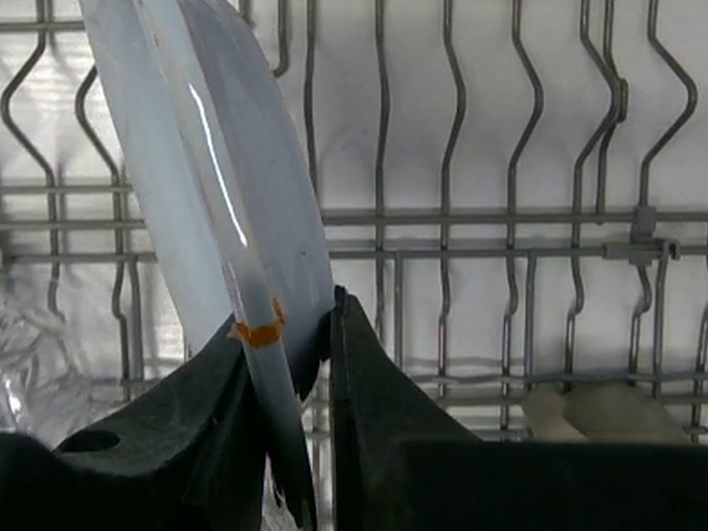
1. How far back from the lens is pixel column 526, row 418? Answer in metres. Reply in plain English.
The range from the camera to pixel column 526, row 418 is 0.314 metres.
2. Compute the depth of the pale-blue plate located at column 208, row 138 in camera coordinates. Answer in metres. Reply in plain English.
The z-distance from the camera to the pale-blue plate located at column 208, row 138 is 0.098 metres.
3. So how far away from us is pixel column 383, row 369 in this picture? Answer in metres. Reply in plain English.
From the viewpoint of this photo, pixel column 383, row 369 is 0.102 metres away.
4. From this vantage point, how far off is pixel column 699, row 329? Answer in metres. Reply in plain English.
In camera coordinates, pixel column 699, row 329 has a depth of 0.329 metres.
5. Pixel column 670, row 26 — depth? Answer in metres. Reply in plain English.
In camera coordinates, pixel column 670, row 26 has a depth of 0.301 metres.
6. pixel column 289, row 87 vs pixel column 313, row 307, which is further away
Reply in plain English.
Comparing pixel column 289, row 87 with pixel column 313, row 307, the object at greater depth is pixel column 289, row 87.
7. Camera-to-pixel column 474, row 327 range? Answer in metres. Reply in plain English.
From where the picture was taken, pixel column 474, row 327 is about 0.326 metres away.
